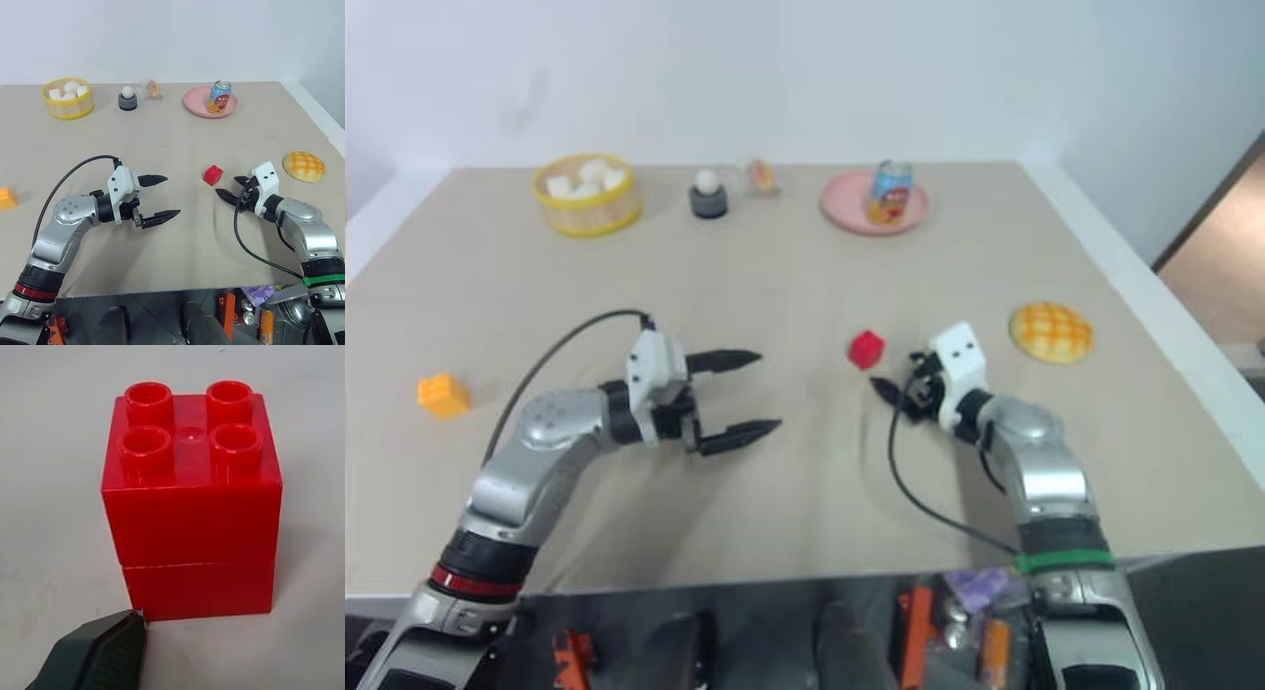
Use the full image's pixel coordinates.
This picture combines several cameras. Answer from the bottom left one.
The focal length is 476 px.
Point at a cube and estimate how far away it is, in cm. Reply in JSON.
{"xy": [194, 505], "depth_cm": 8.4}
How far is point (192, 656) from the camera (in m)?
0.100
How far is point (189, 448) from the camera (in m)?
0.088
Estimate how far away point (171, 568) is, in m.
0.093
